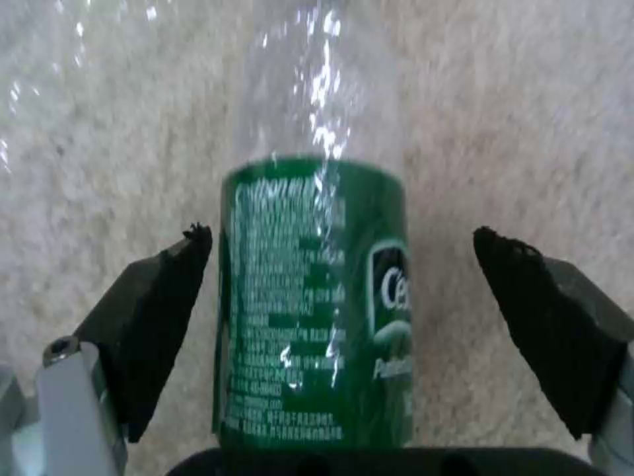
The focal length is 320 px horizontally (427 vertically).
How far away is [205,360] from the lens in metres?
0.133

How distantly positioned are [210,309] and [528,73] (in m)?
0.148

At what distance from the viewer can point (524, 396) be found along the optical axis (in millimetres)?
119

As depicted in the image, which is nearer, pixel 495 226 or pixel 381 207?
pixel 381 207

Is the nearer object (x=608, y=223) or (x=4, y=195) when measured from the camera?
(x=608, y=223)

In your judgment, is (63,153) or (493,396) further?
(63,153)

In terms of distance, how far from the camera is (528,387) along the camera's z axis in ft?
0.390

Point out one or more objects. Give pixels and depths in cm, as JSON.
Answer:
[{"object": "green label", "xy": [317, 298], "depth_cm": 6.7}]

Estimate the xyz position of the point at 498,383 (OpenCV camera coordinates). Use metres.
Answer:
(0.068, 0.041, 0.120)

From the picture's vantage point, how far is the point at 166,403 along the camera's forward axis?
13.3 centimetres

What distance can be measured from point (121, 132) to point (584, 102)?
0.194 metres

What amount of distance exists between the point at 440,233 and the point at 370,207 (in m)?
0.065

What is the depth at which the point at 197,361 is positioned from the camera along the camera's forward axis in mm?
133

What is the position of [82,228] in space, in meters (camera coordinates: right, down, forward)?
(-0.106, -0.004, 0.143)

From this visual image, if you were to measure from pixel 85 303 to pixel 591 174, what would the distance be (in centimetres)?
21.2

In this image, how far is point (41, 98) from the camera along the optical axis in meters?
0.150

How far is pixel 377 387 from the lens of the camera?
0.223ft

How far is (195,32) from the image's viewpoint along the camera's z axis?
0.144 meters
